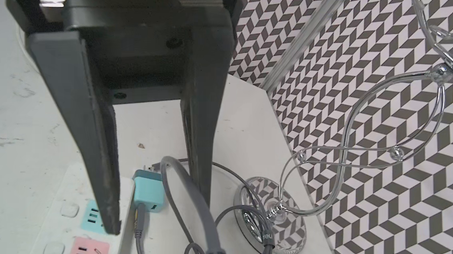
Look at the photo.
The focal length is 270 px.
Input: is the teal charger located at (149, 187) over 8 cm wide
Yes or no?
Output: No.
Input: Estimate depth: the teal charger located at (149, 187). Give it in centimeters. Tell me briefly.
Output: From the lens, the teal charger located at (149, 187) is about 36.8 cm away.
